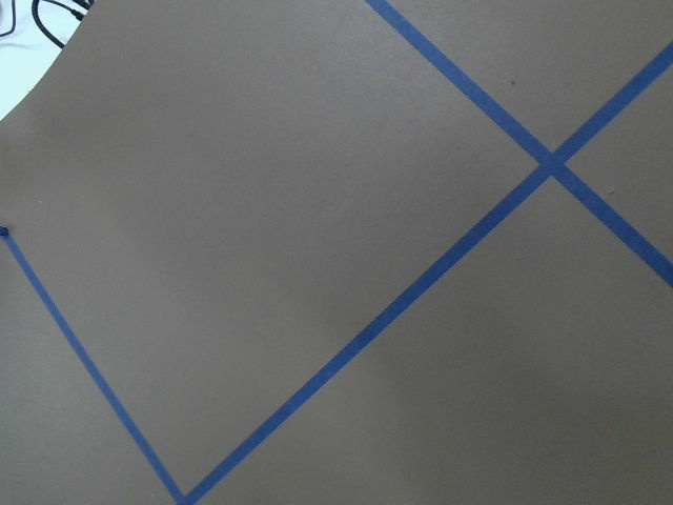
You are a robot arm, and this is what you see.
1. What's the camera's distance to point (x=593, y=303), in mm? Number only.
307
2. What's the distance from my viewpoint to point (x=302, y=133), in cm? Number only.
38.1
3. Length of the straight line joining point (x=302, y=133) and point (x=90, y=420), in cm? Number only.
32.6
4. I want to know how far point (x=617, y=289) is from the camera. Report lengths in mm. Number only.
303
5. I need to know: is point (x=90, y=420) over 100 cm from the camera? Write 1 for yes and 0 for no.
0
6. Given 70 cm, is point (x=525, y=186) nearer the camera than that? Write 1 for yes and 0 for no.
1
